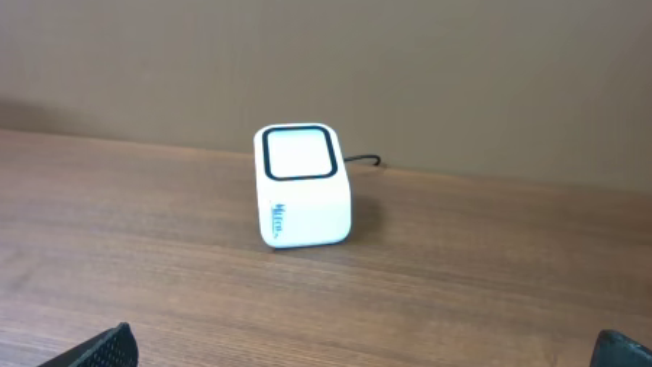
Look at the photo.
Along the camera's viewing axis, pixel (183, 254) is 18.5in out.
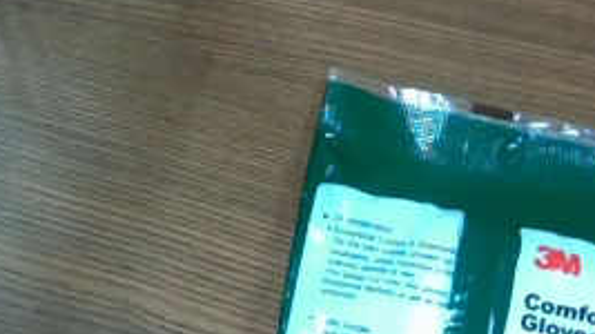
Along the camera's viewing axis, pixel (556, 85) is 11.4in out.
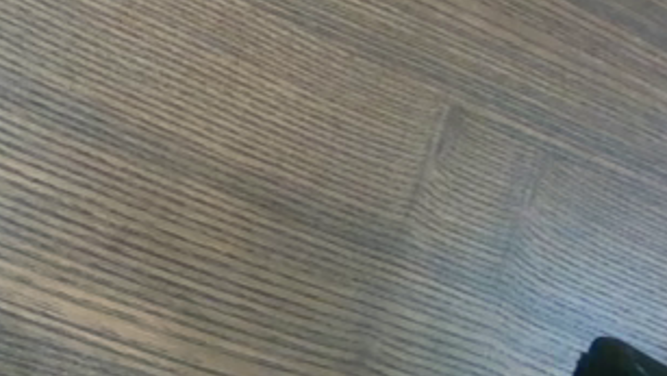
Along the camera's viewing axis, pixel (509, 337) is 9.1in out.
